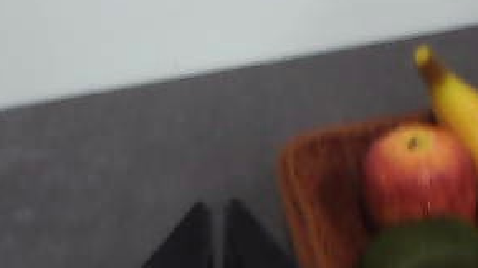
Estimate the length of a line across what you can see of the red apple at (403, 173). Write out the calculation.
Physical span ≈ 6.3 cm
Opposite edges: (363, 176), (475, 169)
Span in pixels = √((475 - 363)² + (176 - 169)²) = 112 px
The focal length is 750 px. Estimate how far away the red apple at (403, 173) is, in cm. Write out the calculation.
Depth = focal length × physical span / span in pixels = 750 × 6.3 / 112 = 42.2 cm
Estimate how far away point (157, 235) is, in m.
0.534
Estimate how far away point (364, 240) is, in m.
0.471
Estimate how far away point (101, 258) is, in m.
0.520
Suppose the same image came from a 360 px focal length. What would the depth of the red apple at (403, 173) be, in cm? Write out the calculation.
Depth = focal length × physical span / span in pixels = 360 × 6.3 / 112 = 20.2 cm
